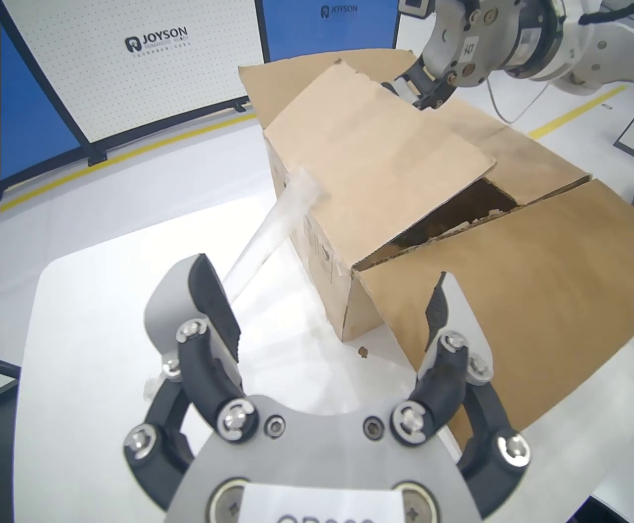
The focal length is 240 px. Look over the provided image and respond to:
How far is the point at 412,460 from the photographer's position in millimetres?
53

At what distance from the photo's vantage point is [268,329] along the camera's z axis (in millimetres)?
311

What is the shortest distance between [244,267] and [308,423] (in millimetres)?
190

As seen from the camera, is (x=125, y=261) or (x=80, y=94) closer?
(x=125, y=261)

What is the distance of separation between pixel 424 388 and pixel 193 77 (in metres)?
2.34

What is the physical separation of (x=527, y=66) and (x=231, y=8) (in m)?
2.22

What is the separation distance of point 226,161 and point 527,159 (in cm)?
170.9

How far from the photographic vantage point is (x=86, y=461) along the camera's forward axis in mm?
225

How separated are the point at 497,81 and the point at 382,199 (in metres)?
3.61

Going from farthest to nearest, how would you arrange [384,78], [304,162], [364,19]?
[364,19]
[384,78]
[304,162]

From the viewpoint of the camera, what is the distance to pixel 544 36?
0.15 meters

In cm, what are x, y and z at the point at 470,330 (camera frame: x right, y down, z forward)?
(5.8, 2.7, 9.1)

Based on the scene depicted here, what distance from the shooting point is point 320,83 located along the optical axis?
26.4cm

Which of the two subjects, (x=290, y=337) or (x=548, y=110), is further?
(x=548, y=110)

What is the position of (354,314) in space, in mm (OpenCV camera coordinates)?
(33, 54, 239)

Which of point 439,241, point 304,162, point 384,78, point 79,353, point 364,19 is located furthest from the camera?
point 364,19

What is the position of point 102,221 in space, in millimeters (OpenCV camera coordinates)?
(-1264, -231, 1300)

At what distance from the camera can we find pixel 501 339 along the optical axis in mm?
137

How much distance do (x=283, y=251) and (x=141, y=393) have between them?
0.26m

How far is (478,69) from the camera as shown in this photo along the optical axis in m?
0.18

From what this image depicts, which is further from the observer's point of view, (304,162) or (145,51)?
(145,51)

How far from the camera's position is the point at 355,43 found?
6.959ft

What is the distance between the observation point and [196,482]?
5.1cm
